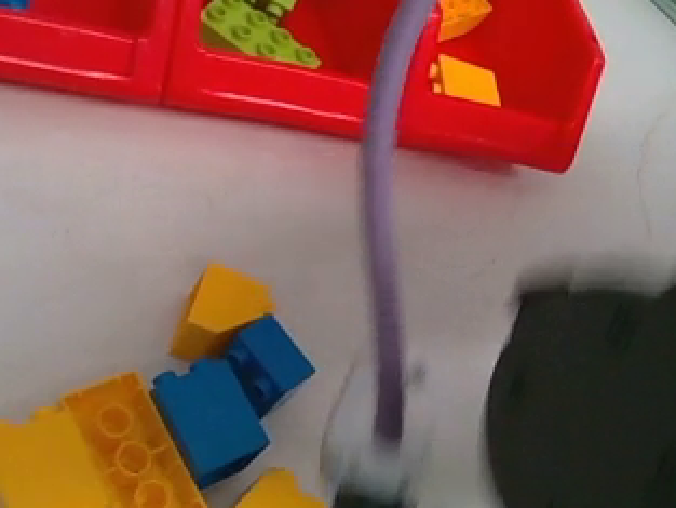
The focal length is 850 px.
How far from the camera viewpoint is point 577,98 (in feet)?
1.592

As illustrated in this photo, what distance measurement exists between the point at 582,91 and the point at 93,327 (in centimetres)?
29.9

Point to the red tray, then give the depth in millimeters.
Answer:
(9, 55), 367 millimeters

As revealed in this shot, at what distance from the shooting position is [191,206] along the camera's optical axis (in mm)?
403

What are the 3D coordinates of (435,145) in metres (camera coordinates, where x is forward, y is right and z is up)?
(0.466, 0.053, 0.058)

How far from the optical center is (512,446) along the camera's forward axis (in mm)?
163

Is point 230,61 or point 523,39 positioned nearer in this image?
point 230,61

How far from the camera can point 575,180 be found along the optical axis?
1.776 ft

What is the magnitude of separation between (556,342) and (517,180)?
370 mm

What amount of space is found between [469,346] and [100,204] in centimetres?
19.3

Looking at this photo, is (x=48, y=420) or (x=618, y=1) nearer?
(x=48, y=420)

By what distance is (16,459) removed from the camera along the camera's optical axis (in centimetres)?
27.9

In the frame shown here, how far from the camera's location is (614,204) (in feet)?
1.793

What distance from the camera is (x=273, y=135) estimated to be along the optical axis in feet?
1.473

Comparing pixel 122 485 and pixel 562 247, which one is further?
pixel 562 247

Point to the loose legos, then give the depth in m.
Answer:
(160, 455), 0.311 m

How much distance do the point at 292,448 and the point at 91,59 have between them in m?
0.191

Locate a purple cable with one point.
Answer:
(387, 174)

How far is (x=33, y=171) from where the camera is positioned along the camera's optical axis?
14.83 inches

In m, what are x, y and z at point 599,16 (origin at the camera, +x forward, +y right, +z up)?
(0.665, 0.203, 0.184)
